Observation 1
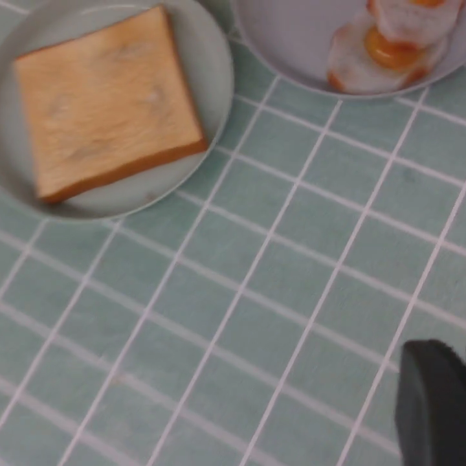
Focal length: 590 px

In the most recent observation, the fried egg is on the right.
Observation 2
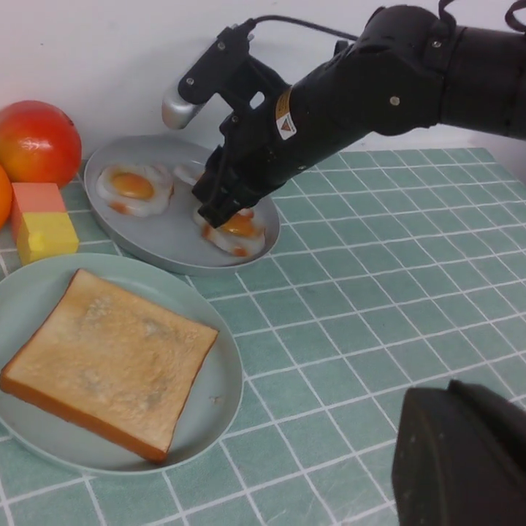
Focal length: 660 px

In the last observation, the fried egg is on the left.
